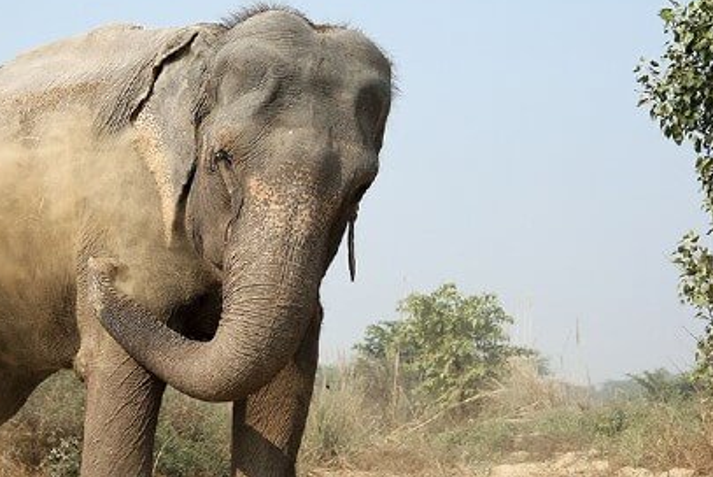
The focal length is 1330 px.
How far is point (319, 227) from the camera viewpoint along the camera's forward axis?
6480 millimetres

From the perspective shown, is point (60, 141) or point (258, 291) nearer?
point (258, 291)

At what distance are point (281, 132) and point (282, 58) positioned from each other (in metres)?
0.44

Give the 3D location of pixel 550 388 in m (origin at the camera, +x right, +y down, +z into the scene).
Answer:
(2.99, 2.31, 20.42)

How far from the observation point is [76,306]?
7582mm

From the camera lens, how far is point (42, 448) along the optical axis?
1197 cm

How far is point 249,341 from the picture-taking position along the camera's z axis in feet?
20.9

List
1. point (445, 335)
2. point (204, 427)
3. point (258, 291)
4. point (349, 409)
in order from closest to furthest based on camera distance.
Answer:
point (258, 291) → point (204, 427) → point (349, 409) → point (445, 335)

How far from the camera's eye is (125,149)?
294 inches

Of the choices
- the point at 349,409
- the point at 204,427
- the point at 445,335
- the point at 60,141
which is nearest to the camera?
the point at 60,141

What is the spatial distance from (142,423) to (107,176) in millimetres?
1413

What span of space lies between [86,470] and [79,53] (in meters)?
2.84

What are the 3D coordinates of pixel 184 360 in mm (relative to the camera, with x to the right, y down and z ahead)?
(-850, 603, 6593)

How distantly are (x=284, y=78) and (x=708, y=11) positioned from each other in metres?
9.41

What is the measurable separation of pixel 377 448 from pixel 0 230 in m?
8.75

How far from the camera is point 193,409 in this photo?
533 inches

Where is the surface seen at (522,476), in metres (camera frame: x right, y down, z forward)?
(1.85, 2.64, 14.72)

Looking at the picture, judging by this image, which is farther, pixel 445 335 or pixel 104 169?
pixel 445 335

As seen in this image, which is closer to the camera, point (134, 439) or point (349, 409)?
point (134, 439)

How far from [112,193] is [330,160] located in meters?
1.48

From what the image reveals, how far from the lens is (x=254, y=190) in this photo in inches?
257

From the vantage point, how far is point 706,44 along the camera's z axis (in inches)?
582

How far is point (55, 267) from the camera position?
7.84 m
